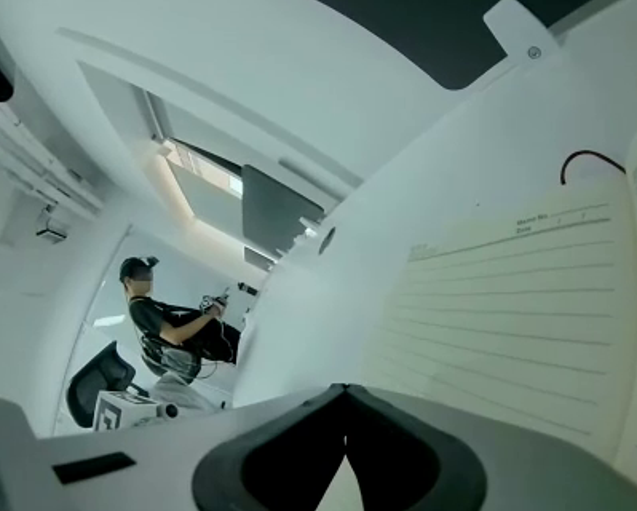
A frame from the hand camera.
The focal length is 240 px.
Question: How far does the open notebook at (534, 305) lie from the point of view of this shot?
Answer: 7.9cm.

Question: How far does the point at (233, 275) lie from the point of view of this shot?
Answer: 263.5cm.

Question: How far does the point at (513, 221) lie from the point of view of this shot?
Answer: 10.8cm.

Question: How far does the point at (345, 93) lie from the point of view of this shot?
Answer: 38.4cm.

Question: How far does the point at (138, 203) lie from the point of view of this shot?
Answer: 239.6cm.

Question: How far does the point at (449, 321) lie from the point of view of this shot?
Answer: 12.1cm.

